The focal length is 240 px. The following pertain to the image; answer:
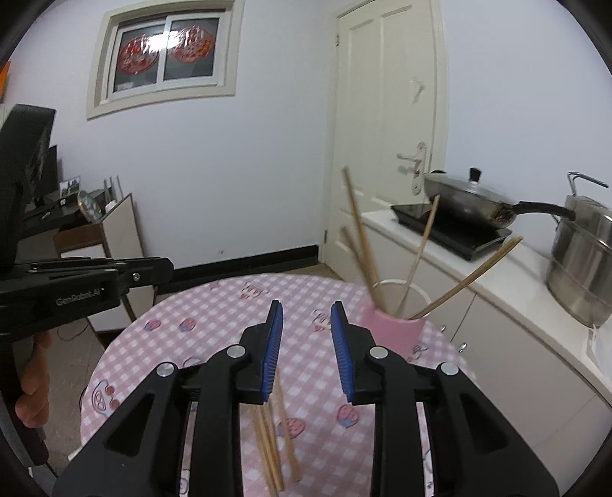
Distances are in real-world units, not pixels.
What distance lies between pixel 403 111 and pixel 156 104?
143.4 centimetres

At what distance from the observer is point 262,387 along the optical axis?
0.065m

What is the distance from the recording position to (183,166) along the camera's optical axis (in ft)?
4.286

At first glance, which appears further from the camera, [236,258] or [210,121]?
[236,258]

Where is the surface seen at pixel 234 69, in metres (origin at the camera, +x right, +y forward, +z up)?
(-0.453, 1.153, 1.161)

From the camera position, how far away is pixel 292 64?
1270 mm

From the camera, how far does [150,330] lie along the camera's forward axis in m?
0.312

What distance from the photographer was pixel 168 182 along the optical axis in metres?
1.305

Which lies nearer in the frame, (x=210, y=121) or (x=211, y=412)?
(x=211, y=412)

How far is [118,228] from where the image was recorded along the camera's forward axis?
907 millimetres

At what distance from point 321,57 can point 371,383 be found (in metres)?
1.906

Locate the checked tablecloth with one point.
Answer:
(214, 317)

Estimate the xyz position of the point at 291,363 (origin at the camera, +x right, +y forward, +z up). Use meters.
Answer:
(-0.018, 0.294, -0.155)

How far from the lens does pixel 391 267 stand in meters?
0.585

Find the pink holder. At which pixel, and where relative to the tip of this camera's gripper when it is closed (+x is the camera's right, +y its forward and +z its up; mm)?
[392, 331], offset (94, 104, -52)

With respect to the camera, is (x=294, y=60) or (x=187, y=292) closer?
(x=187, y=292)

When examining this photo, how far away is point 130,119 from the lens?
1.012 m

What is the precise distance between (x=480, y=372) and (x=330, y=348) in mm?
352

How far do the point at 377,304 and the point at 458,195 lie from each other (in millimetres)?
415
